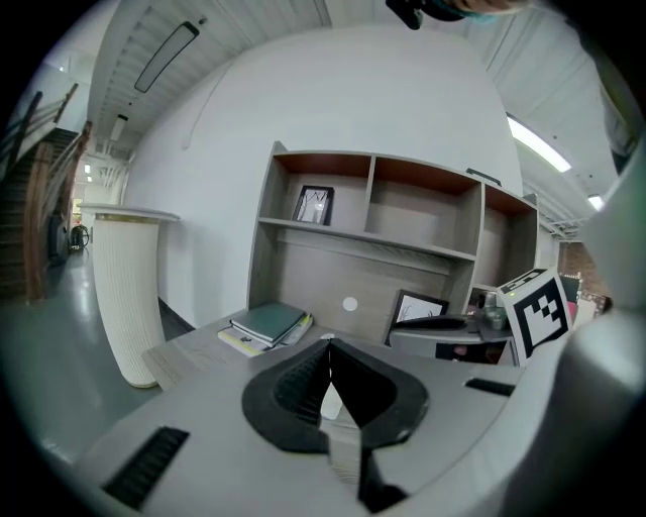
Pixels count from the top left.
Operator: Give the 3D distance separating the spot at (264,129) and the spot at (433,165).
Robot: 0.728 m.
Operator: From the camera, how far is the spot at (281,302)?
Robot: 0.565 m.
Operator: Can you tell how far the spot at (431,201) is from the camera?
Robot: 0.417 m.
